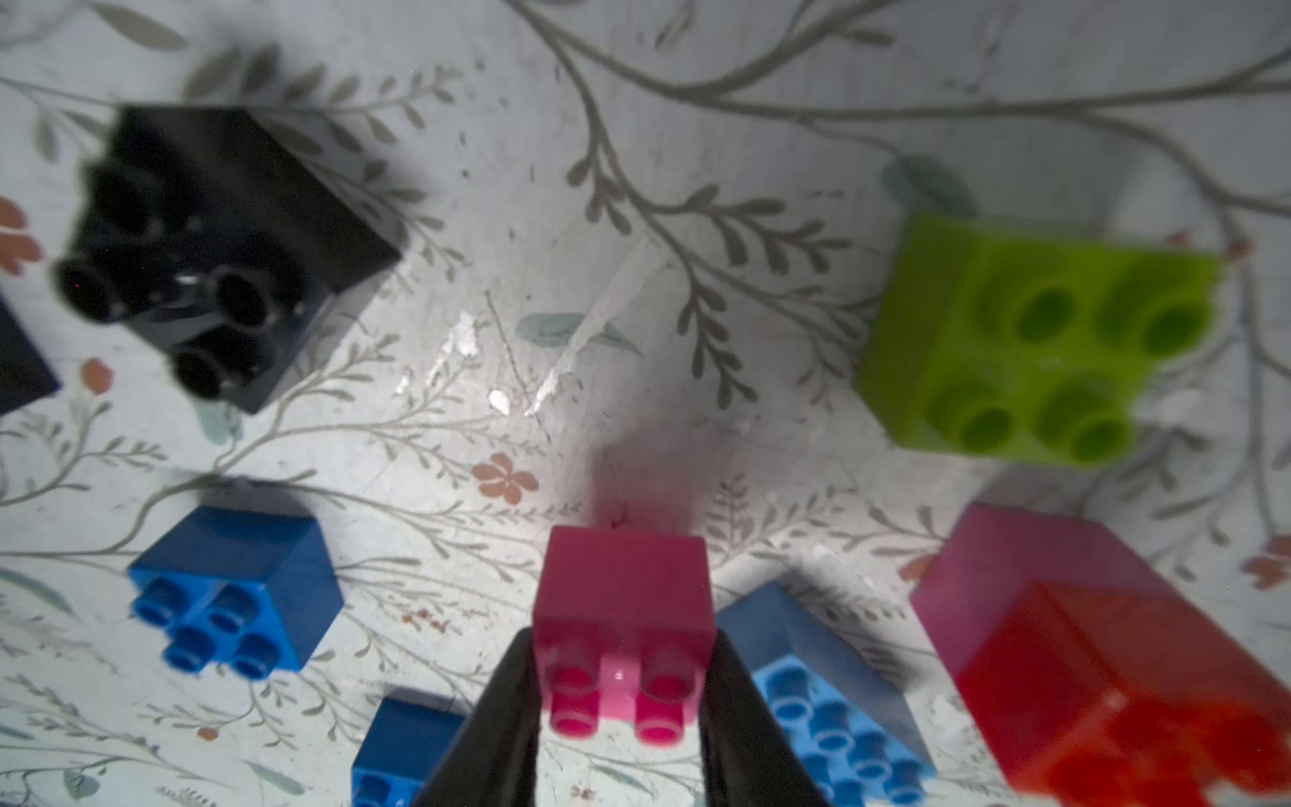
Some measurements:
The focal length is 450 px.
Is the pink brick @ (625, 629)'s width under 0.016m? no
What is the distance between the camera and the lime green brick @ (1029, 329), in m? Around 0.060m.
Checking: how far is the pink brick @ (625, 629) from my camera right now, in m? It's roughly 0.077m from the lens.
